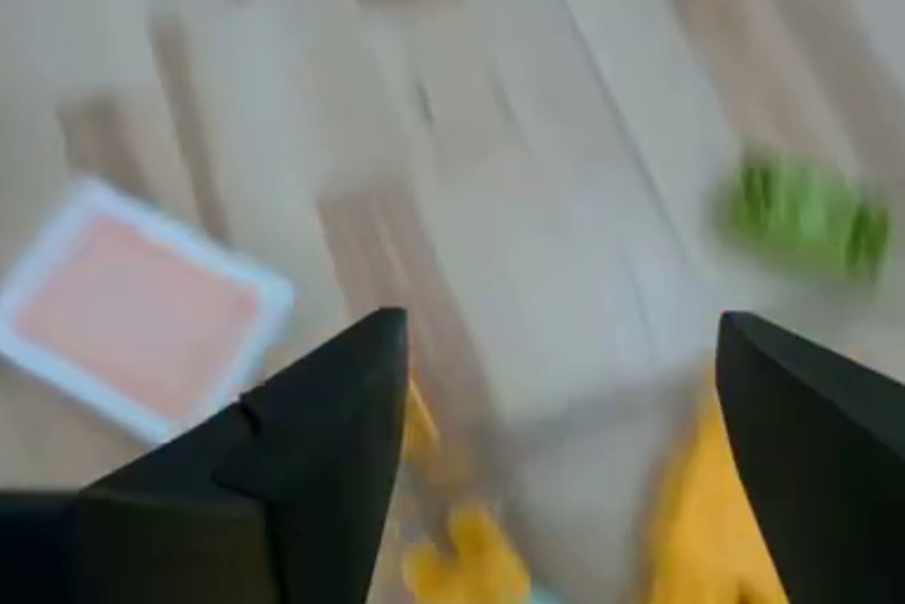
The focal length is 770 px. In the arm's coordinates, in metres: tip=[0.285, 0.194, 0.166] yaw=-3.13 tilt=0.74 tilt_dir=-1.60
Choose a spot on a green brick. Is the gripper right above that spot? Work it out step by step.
Green brick: pixel (806, 219)
Going straight down, the gripper lands at: (499, 444)
Error right in the picture: about 0.118 m
Error up in the picture: about 0.082 m
Picture right, in the arm's axes = (cos(yaw), sin(yaw)) = (cos(-3.13), sin(-3.13)) = (-1.000, -0.012)
Picture up, in the arm's axes = (-sin(yaw), cos(yaw)) = (0.012, -1.000)
Move = error right * picture right + error up * picture up = 0.118 * (-1.000, -0.012) + 0.082 * (0.012, -1.000) = (-0.117, -0.083) m
Goal = tip + move = (0.285, 0.194) + (-0.117, -0.083) = (0.168, 0.111) m
Length of the move = sqrt((-0.117)^2 + (-0.083)^2) = 0.143 m
Lined up (within 0.02 m)? 0.143 >= 0.02, so no
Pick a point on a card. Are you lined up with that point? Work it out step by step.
Card: pixel (131, 306)
Going straight down, the gripper lands at: (499, 444)
Error right in the picture: about -0.131 m
Error up in the picture: about 0.043 m
Picture right, in the arm's axes = (cos(yaw), sin(yaw)) = (cos(-3.13), sin(-3.13)) = (-1.000, -0.012)
Picture up, in the arm's axes = (-sin(yaw), cos(yaw)) = (0.012, -1.000)
Move = error right * picture right + error up * picture up = -0.131 * (-1.000, -0.012) + 0.043 * (0.012, -1.000) = (0.132, -0.041) m
Goal = tip + move = (0.285, 0.194) + (0.132, -0.041) = (0.417, 0.153) m
Length of the move = sqrt(0.132^2 + (-0.041)^2) = 0.138 m
Lined up (within 0.02 m)? 0.138 >= 0.02, so no
